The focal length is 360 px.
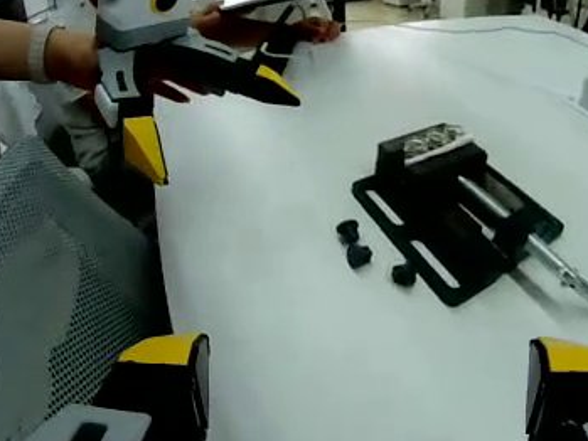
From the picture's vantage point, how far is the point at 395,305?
0.234 metres

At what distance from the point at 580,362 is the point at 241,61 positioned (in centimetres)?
31.4

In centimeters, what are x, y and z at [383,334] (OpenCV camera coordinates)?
(5.5, 7.5, 22.0)

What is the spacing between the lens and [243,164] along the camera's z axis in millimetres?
383

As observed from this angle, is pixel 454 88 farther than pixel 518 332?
Yes

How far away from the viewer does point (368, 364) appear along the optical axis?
20.7cm

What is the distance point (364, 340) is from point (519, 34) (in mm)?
866

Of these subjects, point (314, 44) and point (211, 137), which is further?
point (314, 44)

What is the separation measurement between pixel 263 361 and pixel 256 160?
22.6 cm

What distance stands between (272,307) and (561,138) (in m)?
0.383

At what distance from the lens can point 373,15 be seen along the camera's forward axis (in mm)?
3647

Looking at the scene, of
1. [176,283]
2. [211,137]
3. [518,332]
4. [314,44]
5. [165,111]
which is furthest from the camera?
[314,44]

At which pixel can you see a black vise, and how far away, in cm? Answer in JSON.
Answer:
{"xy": [457, 207], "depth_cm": 25.9}

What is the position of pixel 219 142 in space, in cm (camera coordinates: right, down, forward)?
(-9.2, -9.3, 42.4)

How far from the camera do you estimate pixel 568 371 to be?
0.068 meters

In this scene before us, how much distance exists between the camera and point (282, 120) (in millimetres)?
443

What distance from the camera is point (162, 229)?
32.5cm

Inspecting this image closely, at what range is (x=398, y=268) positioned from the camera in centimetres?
24.6
